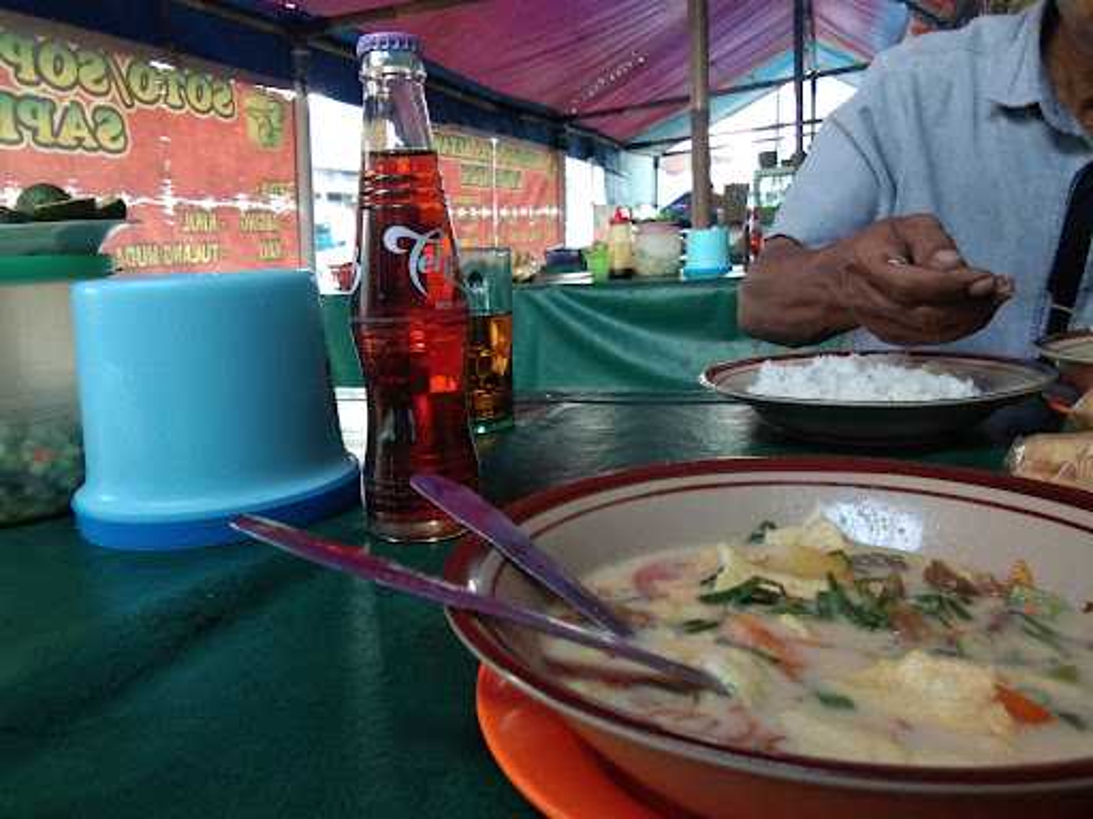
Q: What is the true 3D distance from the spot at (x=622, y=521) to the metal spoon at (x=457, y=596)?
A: Approx. 5 inches.
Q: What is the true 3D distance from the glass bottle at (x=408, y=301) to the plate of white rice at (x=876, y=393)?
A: Approx. 12 inches.
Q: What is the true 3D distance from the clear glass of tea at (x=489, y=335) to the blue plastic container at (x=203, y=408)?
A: Approx. 9 inches.
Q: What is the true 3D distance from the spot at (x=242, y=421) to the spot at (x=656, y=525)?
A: Approx. 8 inches.
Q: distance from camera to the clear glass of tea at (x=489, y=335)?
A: Approx. 30 inches.
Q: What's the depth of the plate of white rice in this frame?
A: Approx. 29 inches.
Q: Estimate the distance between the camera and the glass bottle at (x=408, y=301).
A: Approx. 22 inches.
